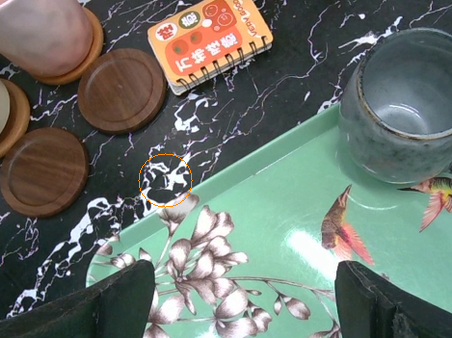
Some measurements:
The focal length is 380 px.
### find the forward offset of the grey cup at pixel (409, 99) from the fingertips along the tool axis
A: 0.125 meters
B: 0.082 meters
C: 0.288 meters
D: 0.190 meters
D

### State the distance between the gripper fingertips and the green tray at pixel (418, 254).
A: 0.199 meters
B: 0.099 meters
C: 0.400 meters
A

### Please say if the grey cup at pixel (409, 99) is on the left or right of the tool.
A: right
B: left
A

